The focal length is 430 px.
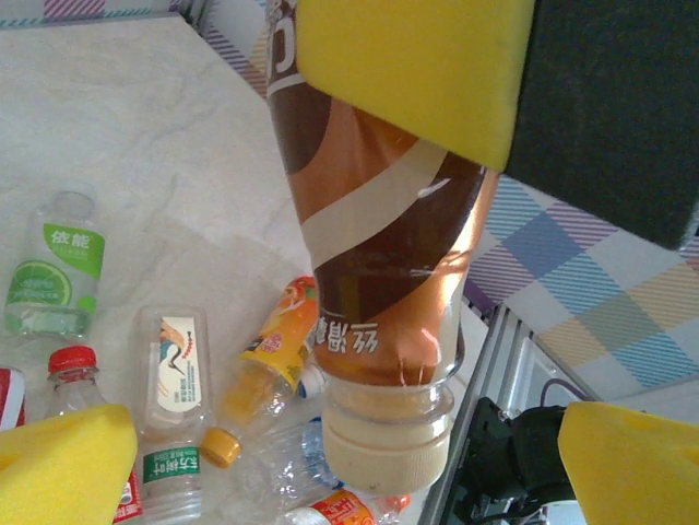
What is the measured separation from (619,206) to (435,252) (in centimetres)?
3.3

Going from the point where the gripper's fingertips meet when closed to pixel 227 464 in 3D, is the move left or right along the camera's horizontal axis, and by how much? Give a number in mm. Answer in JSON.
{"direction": "left", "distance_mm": 92}

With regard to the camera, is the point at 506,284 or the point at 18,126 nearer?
the point at 18,126

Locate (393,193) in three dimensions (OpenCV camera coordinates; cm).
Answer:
(0.9, -1.3, 7.9)

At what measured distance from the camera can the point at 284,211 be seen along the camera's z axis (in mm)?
576

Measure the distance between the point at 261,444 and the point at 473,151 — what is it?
0.395 meters

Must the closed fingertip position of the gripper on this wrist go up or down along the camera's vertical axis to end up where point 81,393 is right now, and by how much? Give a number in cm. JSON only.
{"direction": "down", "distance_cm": 5.9}

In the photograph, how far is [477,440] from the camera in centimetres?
52.9

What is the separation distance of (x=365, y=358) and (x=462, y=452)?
0.498 m

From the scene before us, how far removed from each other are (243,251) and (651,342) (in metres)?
0.644

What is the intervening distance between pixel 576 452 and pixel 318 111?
8.5 cm

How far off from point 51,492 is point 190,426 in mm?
281

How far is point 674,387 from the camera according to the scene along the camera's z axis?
0.684 metres

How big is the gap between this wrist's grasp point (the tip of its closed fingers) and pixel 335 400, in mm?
8

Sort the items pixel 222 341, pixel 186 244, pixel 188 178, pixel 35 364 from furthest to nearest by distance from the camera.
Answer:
pixel 188 178 → pixel 186 244 → pixel 222 341 → pixel 35 364

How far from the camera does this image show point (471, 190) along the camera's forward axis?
82 millimetres

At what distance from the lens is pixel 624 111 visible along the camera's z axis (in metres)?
0.054

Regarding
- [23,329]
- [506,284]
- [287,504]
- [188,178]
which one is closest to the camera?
[23,329]

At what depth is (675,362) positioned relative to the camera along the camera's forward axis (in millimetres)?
670

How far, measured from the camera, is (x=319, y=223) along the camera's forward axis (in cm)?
8.8

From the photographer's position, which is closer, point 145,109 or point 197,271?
point 197,271

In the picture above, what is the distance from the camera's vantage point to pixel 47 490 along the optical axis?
0.221 ft

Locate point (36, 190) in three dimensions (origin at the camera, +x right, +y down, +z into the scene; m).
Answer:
(-0.293, -0.070, 0.406)

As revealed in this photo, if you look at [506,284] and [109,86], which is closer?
[109,86]

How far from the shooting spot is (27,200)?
396mm

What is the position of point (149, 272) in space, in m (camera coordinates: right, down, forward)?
(-0.193, 0.009, 0.425)

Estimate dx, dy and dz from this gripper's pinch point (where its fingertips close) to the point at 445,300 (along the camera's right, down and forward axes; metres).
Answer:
(0.021, -0.027, -0.002)
